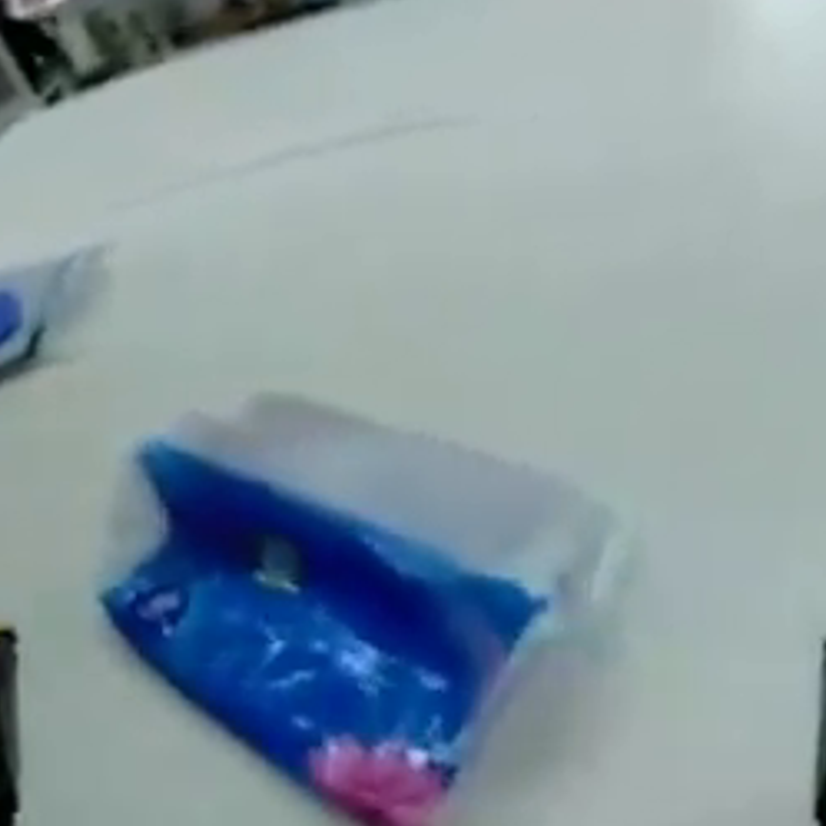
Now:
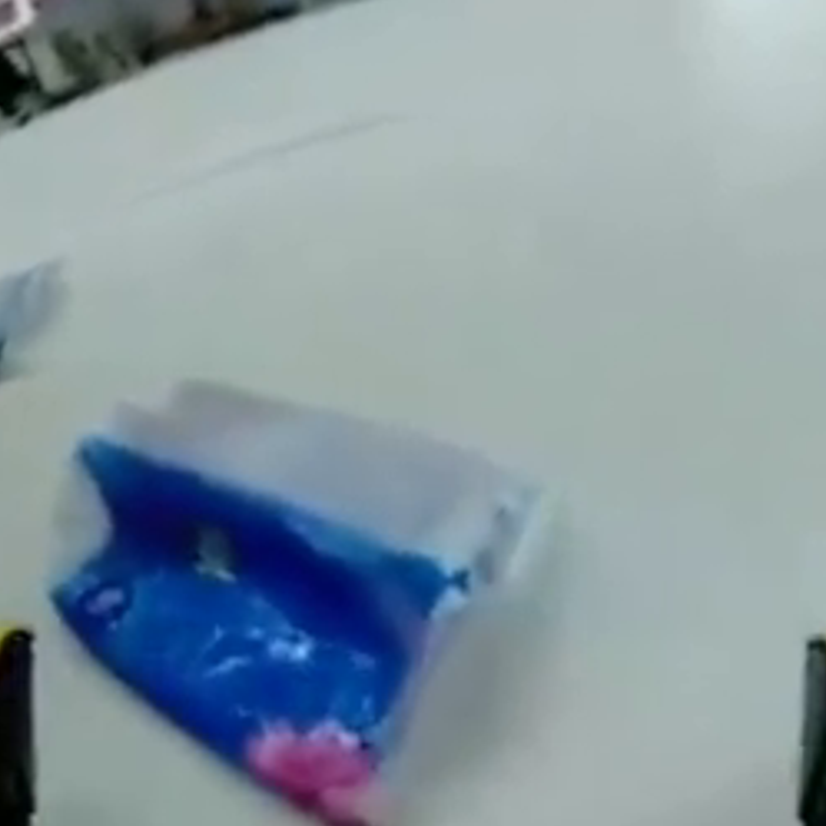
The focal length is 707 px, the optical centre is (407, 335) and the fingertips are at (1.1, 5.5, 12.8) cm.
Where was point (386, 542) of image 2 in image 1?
[465, 563]
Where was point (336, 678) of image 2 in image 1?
[405, 695]
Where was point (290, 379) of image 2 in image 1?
[339, 380]
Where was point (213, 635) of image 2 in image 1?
[274, 646]
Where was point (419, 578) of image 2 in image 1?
[500, 601]
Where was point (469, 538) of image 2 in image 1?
[550, 562]
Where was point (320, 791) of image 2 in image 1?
[388, 808]
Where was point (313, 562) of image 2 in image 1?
[391, 581]
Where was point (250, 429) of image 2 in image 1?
[325, 443]
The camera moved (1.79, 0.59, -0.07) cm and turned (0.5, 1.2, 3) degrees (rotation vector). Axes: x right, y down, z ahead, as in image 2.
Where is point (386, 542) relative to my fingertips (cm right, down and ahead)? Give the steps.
Match in image 1: (465, 563)
Lens distortion: small
Corrected for the turn = (465, 563) rotated by (-0.5, -1.2, -3) degrees = (462, 566)
Parallax in x = 462 - 386 = 76 px
Pixels from centre = 462 - 407 = 55 px
Depth = (focal length * move right - pixels from centre * move ahead) / parallax = (707 * 1.79 - 55 * (-0.07)) / 76 = (1265.53 - (-3.85)) / 76 = 1269.38 / 76 = 16.7 cm
Right of the camera = (x - centre x) * depth / focal length = (386 - 407) * 16.7 / 707 = -0.5 cm
Down from the camera = (y - centre y) * depth / focal length = (542 - 335) * 16.7 / 707 = 4.9 cm
Offset = (right, down, depth) - fingertips = (-0.5, 4.9, 16.7) - (1.1, 5.5, 12.8) = (-1.6, -0.6, 3.9) cm
If I closed now, would that point be between the fingertips? no
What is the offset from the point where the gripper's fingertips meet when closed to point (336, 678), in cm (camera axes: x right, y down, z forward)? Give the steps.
Match in image 1: (405, 695)
Lens distortion: too large to triangulate
Depth by eye: about 15.7 cm
Right of the camera: about -1.7 cm
Down from the camera: about 8.4 cm
Offset = (right, down, depth) - fingertips = (-1.7, 8.4, 15.7) - (1.1, 5.5, 12.8) = (-2.8, 2.9, 2.9) cm
If I closed now, would that point be between the fingertips? no
